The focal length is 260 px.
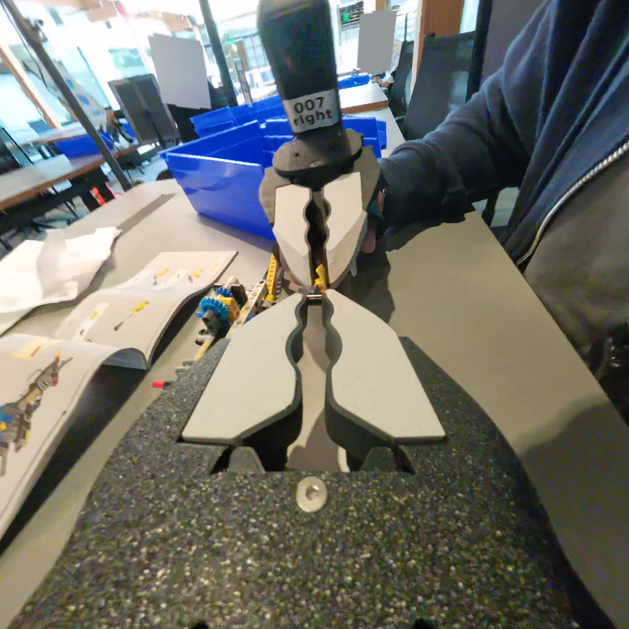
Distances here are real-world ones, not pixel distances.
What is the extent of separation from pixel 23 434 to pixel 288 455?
0.177 meters

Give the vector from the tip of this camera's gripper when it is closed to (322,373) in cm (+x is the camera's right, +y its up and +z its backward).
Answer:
(0.7, -5.5, -6.0)

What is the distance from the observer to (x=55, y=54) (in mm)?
4366

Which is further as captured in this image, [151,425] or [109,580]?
[151,425]

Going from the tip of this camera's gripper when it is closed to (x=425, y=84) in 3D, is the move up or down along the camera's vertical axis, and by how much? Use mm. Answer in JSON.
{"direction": "up", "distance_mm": 941}

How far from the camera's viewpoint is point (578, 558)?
11.6cm

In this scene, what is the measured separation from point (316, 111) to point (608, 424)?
283mm

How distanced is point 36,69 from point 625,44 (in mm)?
5704

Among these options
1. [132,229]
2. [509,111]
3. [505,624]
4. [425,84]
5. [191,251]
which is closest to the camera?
[505,624]

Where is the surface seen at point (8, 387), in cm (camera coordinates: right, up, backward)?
(-22.9, -5.4, -19.7)

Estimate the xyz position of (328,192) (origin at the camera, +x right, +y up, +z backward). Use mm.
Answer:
(10, 87, -189)

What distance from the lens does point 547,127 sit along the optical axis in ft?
0.766

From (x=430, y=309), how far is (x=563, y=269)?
99 millimetres

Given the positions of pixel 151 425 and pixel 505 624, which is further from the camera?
pixel 151 425

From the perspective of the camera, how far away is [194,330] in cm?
26.1

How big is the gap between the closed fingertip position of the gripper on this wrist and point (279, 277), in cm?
16.5

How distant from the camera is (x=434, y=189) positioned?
1.029 feet

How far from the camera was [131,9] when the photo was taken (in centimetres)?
435.9

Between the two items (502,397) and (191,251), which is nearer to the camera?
(502,397)

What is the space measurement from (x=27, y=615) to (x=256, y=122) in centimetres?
64.3

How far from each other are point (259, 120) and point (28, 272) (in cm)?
76.5

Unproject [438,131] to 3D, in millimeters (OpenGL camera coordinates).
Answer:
(153, 225, -325)

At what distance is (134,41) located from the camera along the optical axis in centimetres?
468.4

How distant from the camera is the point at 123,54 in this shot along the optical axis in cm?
475.3

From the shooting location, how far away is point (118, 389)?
0.728 ft

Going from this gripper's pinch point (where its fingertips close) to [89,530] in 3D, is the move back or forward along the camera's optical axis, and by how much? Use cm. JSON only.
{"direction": "back", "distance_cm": 9.6}

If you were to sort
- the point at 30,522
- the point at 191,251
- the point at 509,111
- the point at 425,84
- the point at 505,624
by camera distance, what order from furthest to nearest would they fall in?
the point at 425,84 → the point at 191,251 → the point at 509,111 → the point at 30,522 → the point at 505,624
